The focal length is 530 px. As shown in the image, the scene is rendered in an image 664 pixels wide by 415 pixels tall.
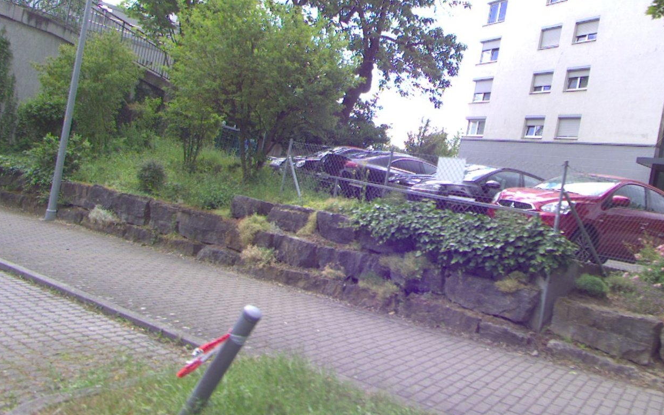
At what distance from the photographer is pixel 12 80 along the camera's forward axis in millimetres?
17461

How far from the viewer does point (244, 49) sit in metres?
10.8

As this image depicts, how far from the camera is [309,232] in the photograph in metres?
7.90

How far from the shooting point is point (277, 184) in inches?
438

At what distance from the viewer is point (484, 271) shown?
6.06 meters

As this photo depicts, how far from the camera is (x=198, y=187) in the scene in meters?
10.4

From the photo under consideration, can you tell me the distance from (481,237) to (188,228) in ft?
17.4

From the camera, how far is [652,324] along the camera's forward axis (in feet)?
15.6

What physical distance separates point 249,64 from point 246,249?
4051 mm

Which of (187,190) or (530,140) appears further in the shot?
(530,140)

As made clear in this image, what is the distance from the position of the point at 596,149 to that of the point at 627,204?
878 inches

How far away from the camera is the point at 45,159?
501 inches

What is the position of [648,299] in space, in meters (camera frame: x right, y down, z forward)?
(3.41, 0.96, 5.33)

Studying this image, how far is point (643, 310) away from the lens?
5199 mm

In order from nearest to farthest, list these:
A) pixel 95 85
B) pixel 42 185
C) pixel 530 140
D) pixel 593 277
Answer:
pixel 593 277
pixel 42 185
pixel 95 85
pixel 530 140

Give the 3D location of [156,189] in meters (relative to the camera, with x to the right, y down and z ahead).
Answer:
(-3.46, -0.36, 11.08)

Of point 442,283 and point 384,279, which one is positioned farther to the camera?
point 384,279

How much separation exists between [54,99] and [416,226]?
44.4ft

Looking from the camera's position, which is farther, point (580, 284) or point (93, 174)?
point (93, 174)

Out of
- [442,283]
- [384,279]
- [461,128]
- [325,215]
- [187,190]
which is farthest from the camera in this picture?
[461,128]

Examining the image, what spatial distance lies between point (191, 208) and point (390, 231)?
13.9 feet

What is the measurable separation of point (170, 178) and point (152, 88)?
10.9 m

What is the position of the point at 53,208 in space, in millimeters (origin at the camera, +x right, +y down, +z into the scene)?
(-5545, 19, 11416)
